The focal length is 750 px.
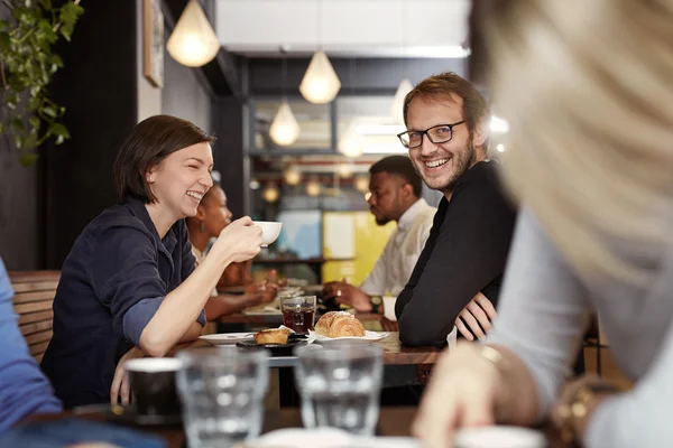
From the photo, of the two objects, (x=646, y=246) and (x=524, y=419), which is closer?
(x=646, y=246)

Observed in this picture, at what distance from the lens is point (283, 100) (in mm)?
11289

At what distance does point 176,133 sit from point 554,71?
1941 mm

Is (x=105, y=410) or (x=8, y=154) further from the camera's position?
(x=8, y=154)

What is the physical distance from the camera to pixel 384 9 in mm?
9930

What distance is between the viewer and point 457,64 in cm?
1108

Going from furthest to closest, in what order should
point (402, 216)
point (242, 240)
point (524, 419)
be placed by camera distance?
point (402, 216) → point (242, 240) → point (524, 419)

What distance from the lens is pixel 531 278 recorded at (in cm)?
117

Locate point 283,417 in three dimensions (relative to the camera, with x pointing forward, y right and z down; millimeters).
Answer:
(1141, -81, 293)

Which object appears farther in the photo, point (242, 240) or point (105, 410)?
point (242, 240)

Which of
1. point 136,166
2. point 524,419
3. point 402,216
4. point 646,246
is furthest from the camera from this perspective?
point 402,216

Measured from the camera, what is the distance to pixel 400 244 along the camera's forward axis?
5000mm

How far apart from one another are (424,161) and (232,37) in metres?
7.54

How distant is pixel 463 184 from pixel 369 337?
1.84ft

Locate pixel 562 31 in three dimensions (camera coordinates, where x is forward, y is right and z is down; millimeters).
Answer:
(817, 245, -209)

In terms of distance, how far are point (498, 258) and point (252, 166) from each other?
31.7ft

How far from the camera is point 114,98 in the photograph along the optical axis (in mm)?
4879

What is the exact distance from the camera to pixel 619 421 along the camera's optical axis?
0.85m

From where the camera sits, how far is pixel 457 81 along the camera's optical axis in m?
2.67

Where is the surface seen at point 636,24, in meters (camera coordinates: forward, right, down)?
(0.81, 0.32, -0.22)

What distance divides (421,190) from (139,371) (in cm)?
420

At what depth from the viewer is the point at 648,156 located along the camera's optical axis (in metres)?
0.82

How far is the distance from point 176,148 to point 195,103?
22.1 feet
